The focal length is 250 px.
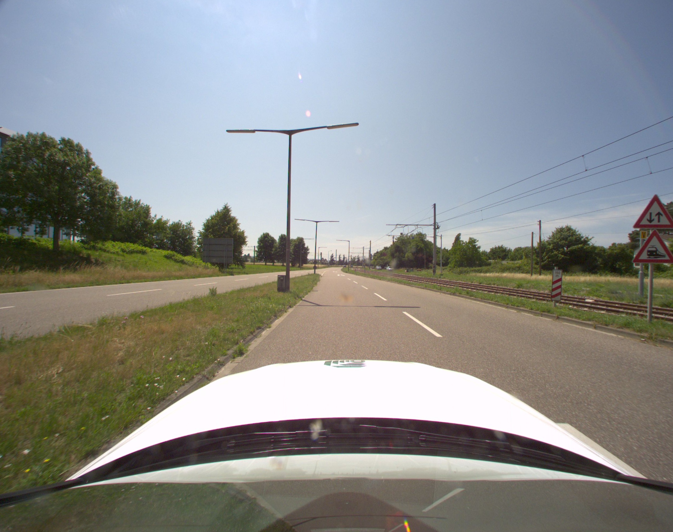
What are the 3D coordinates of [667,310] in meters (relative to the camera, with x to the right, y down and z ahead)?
(13.63, 1.87, 10.52)

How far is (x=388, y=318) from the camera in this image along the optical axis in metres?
7.25

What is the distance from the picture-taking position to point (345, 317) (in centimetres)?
735

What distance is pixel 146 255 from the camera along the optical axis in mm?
34337

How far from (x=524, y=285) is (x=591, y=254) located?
147 feet

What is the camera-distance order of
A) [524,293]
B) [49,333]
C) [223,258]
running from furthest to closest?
[223,258], [524,293], [49,333]

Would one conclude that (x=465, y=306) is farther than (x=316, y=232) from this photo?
No

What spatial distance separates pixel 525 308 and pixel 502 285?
607 inches

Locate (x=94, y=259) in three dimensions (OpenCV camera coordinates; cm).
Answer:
(-2470, -52, 2523)

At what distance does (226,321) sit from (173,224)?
2492 inches

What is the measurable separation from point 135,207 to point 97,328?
6151 cm

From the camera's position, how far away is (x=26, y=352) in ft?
12.0

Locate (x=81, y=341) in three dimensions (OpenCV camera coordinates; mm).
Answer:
(-4211, 1232, 4083)

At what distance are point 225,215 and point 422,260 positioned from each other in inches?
2375

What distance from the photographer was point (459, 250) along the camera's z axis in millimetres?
58709

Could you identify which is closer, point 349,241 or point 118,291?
point 118,291

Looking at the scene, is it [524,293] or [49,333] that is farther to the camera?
[524,293]

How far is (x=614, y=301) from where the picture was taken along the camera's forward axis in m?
12.4

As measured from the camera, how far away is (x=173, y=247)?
56657 millimetres

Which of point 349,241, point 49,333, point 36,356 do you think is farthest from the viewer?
point 349,241

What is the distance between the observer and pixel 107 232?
914 inches

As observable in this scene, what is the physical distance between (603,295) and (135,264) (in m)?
39.9

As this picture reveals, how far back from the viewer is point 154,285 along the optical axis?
1614 centimetres
